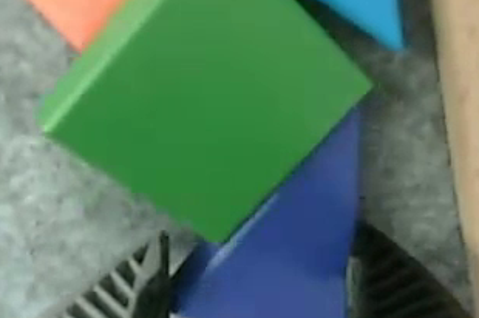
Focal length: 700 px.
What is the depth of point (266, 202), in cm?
10.9
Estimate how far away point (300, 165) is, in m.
0.107
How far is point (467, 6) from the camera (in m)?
0.097
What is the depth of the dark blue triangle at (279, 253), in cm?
11.7
